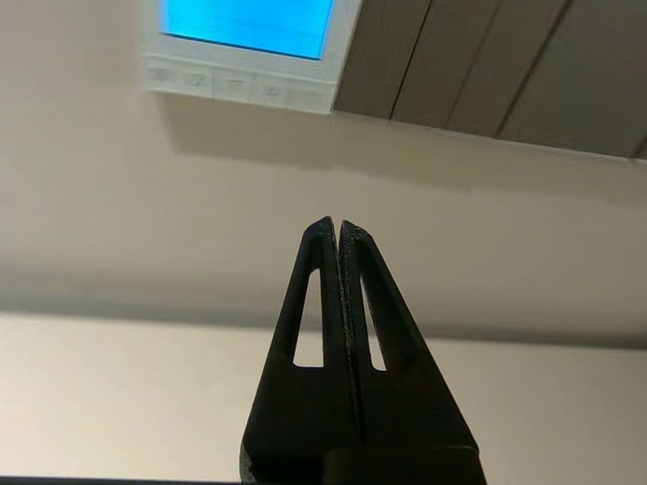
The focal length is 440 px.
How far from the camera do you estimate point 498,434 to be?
12.35 inches

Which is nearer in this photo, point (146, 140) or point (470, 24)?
point (470, 24)

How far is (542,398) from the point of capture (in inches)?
13.52

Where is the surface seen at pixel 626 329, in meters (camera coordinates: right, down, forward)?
(0.275, 0.079, 0.413)

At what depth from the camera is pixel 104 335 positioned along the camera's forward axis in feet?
0.97

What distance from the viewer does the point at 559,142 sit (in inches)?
9.45

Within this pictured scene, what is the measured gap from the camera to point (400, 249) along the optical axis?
0.31 meters

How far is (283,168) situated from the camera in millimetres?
256

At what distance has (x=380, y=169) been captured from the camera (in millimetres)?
262

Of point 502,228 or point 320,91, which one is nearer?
point 320,91

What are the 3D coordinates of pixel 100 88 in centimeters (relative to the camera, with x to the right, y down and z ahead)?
(-11.0, -7.6, 21.2)

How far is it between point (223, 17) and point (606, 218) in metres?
0.28

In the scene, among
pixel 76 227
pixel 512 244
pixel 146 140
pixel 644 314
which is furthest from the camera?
pixel 644 314

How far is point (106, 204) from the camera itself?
0.26 meters

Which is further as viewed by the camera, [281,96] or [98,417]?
[98,417]

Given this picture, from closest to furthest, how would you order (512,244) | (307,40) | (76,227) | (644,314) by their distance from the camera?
(307,40) < (76,227) < (512,244) < (644,314)

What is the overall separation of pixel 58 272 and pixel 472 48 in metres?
0.29

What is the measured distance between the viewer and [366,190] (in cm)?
27.3

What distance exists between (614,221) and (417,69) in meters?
0.20

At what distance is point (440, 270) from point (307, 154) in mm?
145

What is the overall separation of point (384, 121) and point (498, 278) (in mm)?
185

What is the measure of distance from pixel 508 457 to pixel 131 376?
0.850ft

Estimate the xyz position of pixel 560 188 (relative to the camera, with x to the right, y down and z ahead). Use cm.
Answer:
(14.9, -3.4, 28.6)
